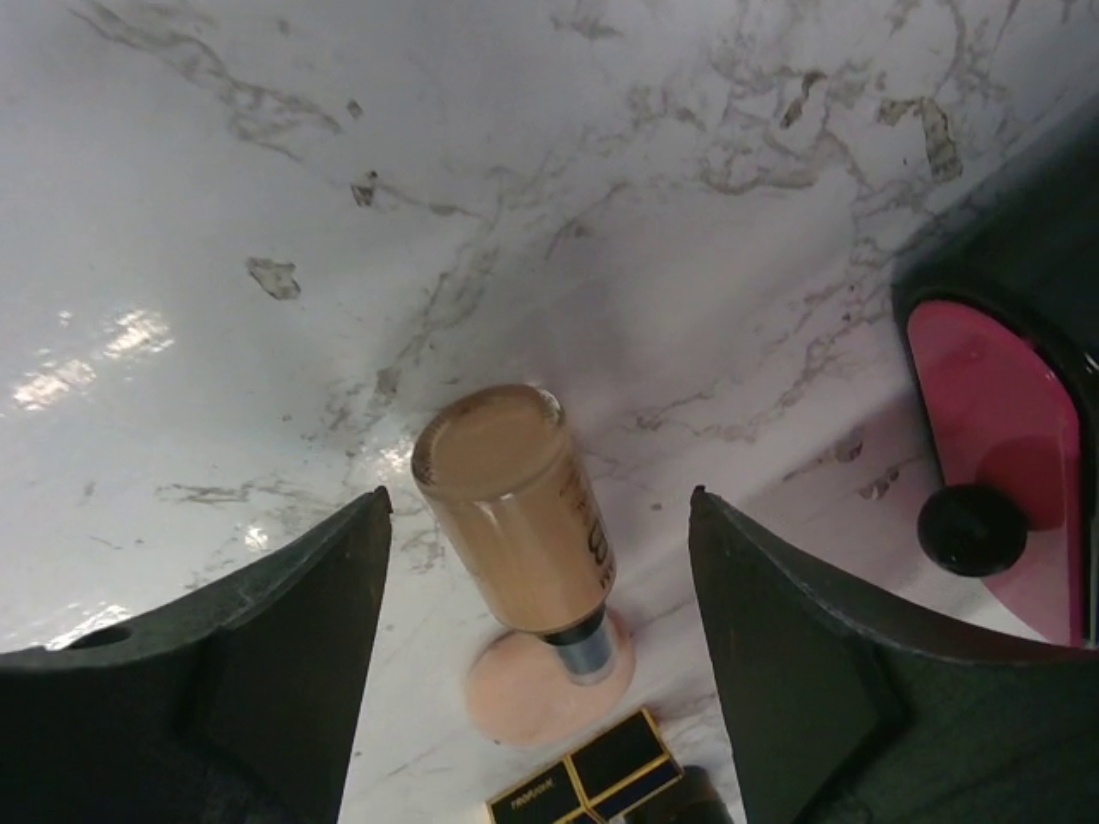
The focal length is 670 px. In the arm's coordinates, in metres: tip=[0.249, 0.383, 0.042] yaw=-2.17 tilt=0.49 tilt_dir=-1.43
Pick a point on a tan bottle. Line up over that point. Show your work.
Tan bottle: pixel (498, 471)
Where the gripper would land: (537, 507)
Offset right in the image ≈ -0.009 m
Offset up in the image ≈ 0.011 m
Image right, in the arm's axes = (cos(yaw), sin(yaw)) = (cos(-2.17), sin(-2.17)) = (-0.564, -0.826)
Image up, in the arm's axes = (-sin(yaw), cos(yaw)) = (0.826, -0.564)
Move = offset right × image right + offset up × image up = -0.009 × (-0.564, -0.826) + 0.011 × (0.826, -0.564) = (0.014, 0.001) m
New position = tip + move = (0.249, 0.383) + (0.014, 0.001) = (0.263, 0.384) m
Length of the move = √(0.014² + 0.001²) = 0.014 m
Lined up before moving (within 0.02 m)? 0.014 < 0.02, so yes
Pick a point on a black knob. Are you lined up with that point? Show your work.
Black knob: pixel (971, 527)
Where the gripper would land: (537, 507)
Offset right in the image ≈ 0.139 m
Offset up in the image ≈ -0.043 m
Image right, in the arm's axes = (cos(yaw), sin(yaw)) = (cos(-2.17), sin(-2.17)) = (-0.564, -0.826)
Image up, in the arm's axes = (-sin(yaw), cos(yaw)) = (0.826, -0.564)
Move = offset right × image right + offset up × image up = 0.139 × (-0.564, -0.826) + (-0.043) × (0.826, -0.564) = (-0.114, -0.091) m
New position = tip + move = (0.249, 0.383) + (-0.114, -0.091) = (0.135, 0.292) m
Length of the move = √((-0.114)² + (-0.091)²) = 0.146 m
Lined up (within 0.02 m)? 0.146 ≥ 0.02, so no
